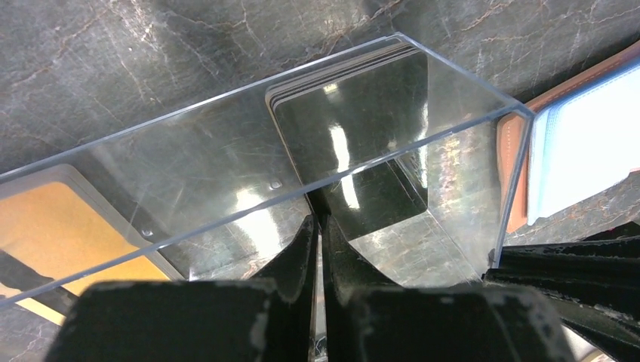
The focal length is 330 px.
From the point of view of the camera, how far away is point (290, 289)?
0.235 feet

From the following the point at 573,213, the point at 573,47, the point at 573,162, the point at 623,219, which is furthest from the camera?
the point at 623,219

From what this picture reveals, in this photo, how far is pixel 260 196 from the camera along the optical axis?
14.5cm

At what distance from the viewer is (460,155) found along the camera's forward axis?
0.170 m

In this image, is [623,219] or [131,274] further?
[623,219]

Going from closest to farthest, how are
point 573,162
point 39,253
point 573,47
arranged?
point 39,253
point 573,47
point 573,162

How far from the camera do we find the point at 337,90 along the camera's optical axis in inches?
4.72

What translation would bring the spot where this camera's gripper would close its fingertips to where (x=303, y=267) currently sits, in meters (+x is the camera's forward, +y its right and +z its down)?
(-0.062, -0.004, 0.004)

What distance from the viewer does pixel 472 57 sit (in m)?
0.134

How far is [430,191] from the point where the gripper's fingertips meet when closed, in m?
0.070

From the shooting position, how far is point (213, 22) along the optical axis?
3.98 inches

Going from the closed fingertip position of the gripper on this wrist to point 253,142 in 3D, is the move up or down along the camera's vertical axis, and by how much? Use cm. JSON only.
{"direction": "up", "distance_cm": 3.4}

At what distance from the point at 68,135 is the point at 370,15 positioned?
4.41 inches

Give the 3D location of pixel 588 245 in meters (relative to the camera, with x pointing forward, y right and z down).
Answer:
(0.095, 0.077, 0.019)

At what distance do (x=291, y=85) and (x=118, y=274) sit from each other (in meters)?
0.112

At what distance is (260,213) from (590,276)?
0.411ft

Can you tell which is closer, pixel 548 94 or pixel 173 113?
pixel 173 113

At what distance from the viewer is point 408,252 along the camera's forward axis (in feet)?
0.701

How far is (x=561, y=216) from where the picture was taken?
0.237 m

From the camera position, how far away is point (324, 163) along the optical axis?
0.135 meters

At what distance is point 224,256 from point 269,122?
8.2 centimetres

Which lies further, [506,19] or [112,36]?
[506,19]

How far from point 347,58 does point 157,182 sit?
0.291ft

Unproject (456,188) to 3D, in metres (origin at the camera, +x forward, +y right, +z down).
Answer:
(0.186, 0.074, 0.003)

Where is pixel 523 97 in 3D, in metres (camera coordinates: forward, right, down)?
(0.155, 0.095, -0.041)

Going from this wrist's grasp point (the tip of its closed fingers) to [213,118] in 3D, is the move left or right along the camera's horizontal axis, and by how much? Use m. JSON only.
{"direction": "left", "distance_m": 0.039}
